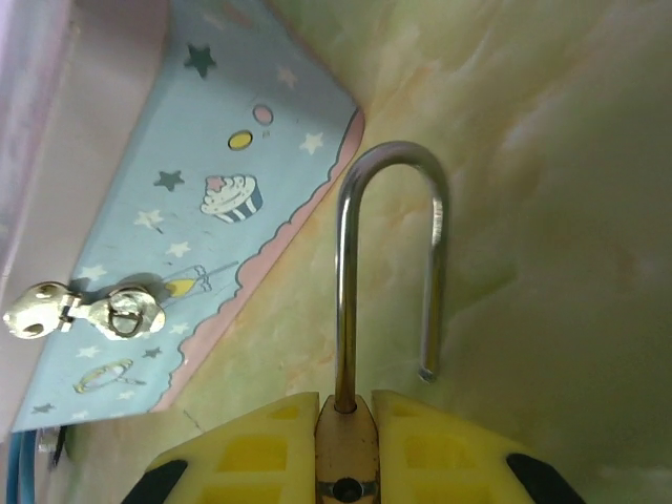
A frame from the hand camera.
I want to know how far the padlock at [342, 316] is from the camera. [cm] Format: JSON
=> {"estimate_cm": 8.0}
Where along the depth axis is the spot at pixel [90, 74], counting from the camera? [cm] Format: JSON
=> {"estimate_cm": 7.4}
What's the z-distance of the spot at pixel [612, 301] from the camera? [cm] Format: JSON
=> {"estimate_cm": 7.2}
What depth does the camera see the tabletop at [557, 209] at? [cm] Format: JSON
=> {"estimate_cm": 8.0}
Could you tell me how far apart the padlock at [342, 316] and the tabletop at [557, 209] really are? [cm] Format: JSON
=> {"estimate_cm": 4.7}
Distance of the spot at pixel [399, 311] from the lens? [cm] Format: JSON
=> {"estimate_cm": 10.4}
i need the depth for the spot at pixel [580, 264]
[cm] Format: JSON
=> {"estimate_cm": 7.6}
